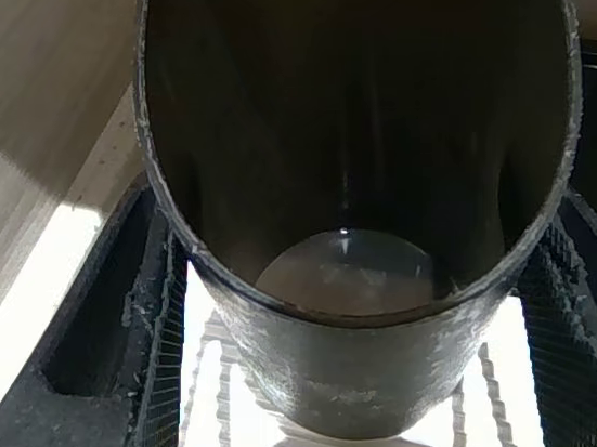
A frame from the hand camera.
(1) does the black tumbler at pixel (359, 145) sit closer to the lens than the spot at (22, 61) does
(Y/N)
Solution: Y.
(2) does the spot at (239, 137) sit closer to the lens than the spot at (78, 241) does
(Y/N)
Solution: Y.
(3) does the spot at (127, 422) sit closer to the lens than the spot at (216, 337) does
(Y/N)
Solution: Y.
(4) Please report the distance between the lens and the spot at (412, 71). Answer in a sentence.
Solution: It's 108mm away.
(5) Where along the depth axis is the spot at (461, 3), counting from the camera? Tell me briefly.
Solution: Estimated at 92mm.
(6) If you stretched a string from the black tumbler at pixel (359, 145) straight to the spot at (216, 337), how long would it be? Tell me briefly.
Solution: About 91mm apart.
